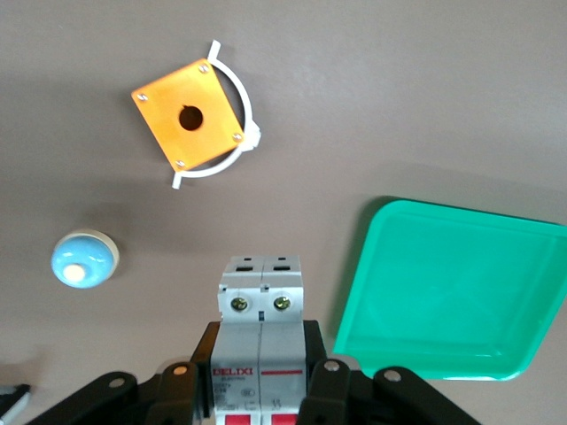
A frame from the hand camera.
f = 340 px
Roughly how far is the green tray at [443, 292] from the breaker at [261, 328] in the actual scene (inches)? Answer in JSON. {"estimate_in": 16.7}
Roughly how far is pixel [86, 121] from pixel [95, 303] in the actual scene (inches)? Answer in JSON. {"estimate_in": 8.5}
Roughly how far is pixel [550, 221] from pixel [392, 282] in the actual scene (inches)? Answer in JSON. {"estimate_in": 9.4}
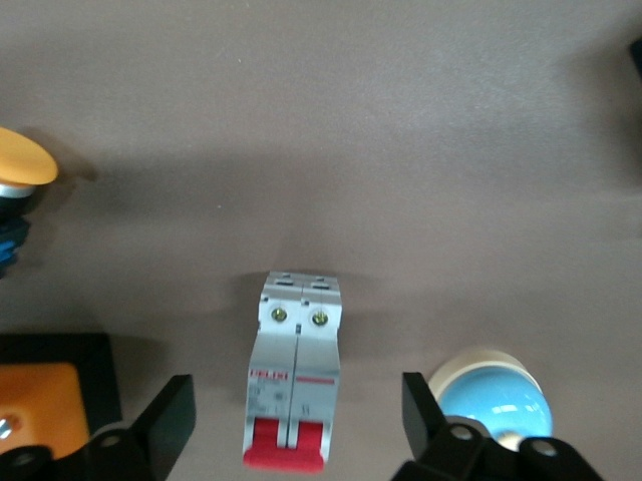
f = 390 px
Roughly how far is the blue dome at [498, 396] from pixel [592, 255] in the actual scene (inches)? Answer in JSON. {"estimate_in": 3.5}
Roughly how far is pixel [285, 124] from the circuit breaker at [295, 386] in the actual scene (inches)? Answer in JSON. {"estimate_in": 4.6}
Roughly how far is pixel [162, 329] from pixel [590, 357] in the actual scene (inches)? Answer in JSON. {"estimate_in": 9.5}
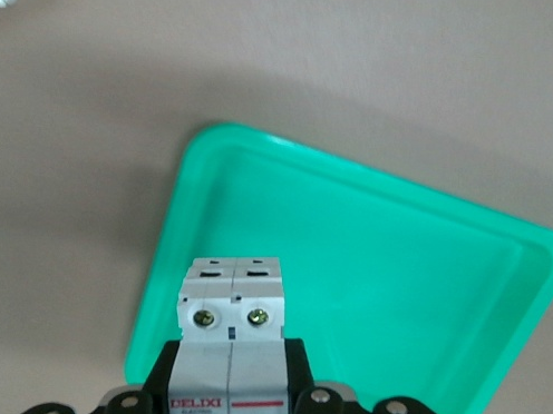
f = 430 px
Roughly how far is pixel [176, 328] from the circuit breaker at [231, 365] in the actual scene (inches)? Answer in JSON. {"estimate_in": 10.7}
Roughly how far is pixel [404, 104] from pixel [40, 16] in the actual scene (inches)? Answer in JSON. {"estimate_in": 10.9}
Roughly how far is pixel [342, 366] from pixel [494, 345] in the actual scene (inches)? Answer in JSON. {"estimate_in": 5.5}
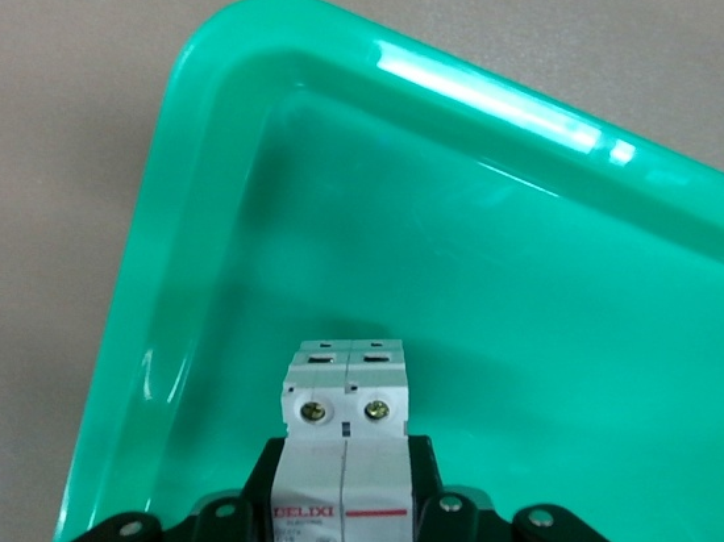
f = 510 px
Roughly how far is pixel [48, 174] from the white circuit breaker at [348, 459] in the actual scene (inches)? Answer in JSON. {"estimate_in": 5.9}
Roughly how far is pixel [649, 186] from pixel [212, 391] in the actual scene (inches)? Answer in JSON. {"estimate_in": 6.9}
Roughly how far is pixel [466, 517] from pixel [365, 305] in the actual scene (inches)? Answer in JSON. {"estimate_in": 3.7}
